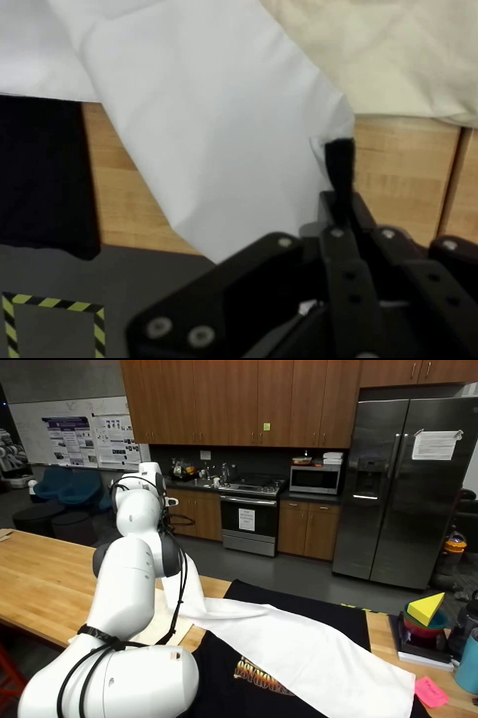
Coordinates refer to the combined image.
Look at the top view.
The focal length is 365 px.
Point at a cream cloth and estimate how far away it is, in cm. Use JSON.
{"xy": [421, 65], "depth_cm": 35.2}
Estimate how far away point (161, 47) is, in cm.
18.7
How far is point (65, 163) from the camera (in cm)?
41.1
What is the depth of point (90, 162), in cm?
41.4
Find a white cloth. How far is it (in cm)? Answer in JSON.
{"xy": [227, 124], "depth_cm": 18.3}
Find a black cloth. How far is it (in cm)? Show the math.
Pixel: (23, 169)
Edge pixels: (29, 97), (29, 247)
Size in the image = 247 - 97 = 150 px
Physical size ~ 18.0 cm
Depth = focal length * physical size / size in the image = 365 * 18.0 / 150 = 43.8 cm
